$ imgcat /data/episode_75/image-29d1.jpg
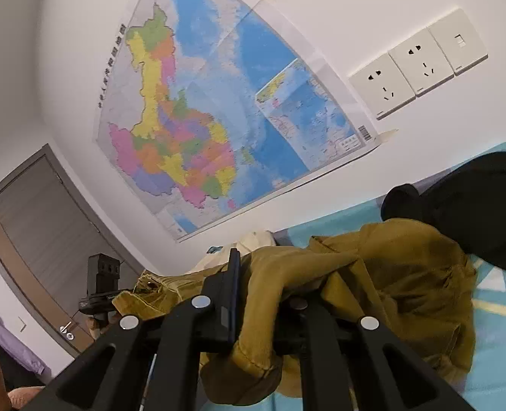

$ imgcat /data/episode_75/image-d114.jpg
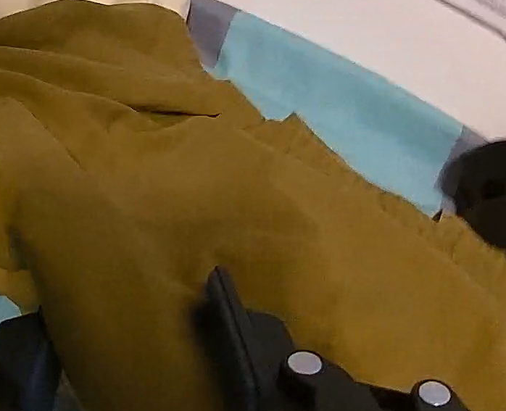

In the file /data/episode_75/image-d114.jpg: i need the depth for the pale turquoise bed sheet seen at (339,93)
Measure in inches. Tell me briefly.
Roughly 16.6 inches from the viewpoint.
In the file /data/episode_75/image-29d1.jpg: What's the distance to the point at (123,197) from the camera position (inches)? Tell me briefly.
Estimated at 42.3 inches.
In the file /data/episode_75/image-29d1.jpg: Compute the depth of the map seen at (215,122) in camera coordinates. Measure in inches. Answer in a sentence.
That's 19.9 inches.
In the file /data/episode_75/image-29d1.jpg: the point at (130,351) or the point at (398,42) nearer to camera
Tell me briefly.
Should be the point at (130,351).
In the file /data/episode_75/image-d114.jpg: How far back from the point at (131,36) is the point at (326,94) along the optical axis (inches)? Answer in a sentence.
It's 5.3 inches farther away.
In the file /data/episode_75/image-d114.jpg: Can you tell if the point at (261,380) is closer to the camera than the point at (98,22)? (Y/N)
Y
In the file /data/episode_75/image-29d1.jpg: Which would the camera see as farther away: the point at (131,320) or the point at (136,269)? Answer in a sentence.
I'd go with the point at (136,269).
